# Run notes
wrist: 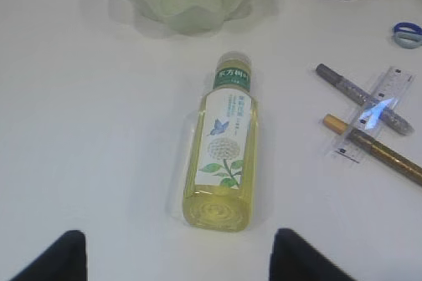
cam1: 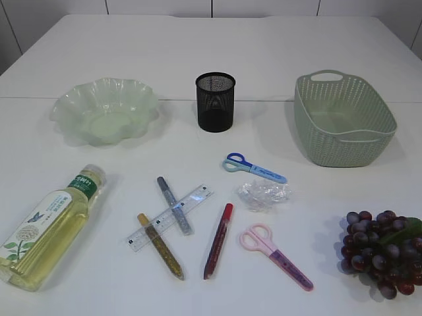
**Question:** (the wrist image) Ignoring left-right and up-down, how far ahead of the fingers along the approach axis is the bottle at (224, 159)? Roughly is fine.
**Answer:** 23 centimetres

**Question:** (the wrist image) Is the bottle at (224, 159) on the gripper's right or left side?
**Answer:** right

